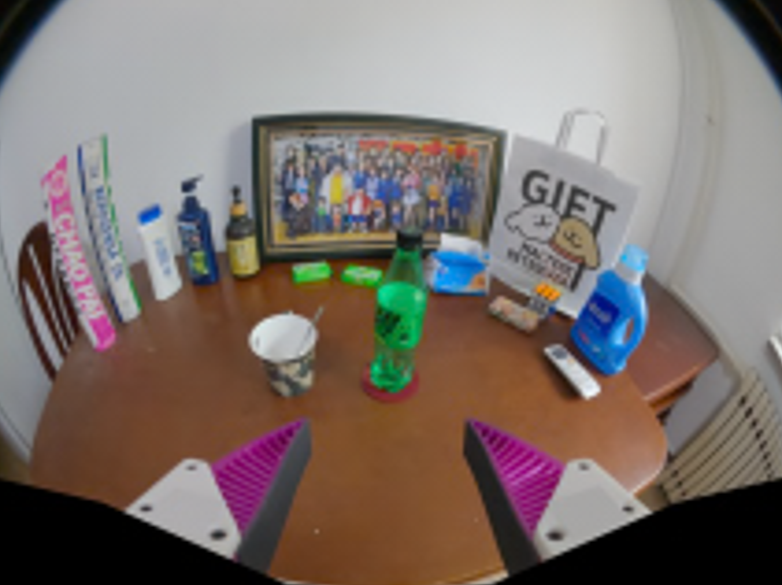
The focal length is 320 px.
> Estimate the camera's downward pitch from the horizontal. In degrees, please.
34
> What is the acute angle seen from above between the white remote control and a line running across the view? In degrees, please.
73
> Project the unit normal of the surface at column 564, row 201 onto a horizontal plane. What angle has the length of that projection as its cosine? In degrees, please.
2
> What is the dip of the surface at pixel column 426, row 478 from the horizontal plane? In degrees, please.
0
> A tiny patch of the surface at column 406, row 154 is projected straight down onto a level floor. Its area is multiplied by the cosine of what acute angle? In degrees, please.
76
